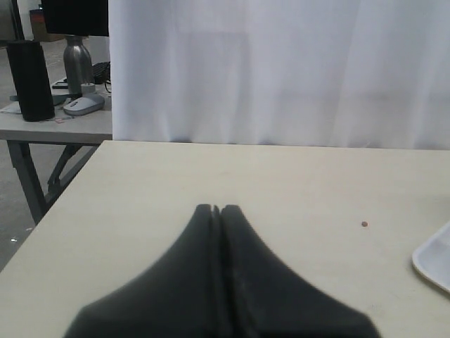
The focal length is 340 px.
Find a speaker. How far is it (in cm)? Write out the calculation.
Location: (25, 54)
Opposite edges: (23, 40), (39, 120)
Size in pixels = sqrt((39 - 23)^2 + (120 - 40)^2) = 82 px
Physical size ≈ 19.0 cm
Distance from the camera = focal length * physical size / size in pixels = 340 * 19.0 / 82 = 78.8 cm
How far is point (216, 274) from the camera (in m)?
0.07
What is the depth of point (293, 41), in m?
0.61
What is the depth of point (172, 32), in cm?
60.2
